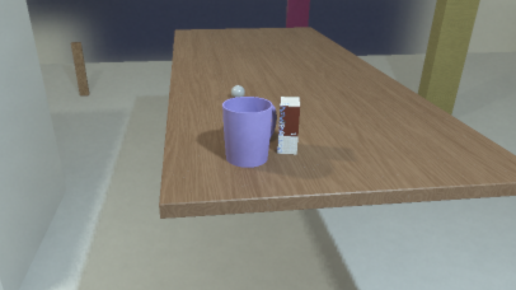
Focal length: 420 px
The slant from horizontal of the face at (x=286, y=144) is 90 degrees.
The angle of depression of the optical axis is 25 degrees.
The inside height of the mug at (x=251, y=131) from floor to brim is 109 mm.
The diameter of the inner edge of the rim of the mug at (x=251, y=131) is 89 mm.
